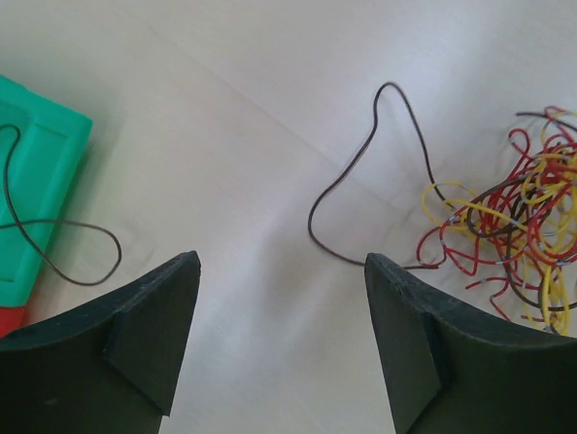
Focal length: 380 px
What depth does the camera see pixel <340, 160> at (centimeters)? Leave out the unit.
23.3
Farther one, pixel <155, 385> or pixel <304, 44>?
pixel <304, 44>
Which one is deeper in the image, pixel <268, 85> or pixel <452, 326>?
pixel <268, 85>
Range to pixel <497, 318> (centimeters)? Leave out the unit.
8.3
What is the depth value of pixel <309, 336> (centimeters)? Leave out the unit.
23.0
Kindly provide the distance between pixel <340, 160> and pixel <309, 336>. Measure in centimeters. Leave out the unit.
10.9
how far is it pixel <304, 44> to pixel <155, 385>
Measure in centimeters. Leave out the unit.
21.0
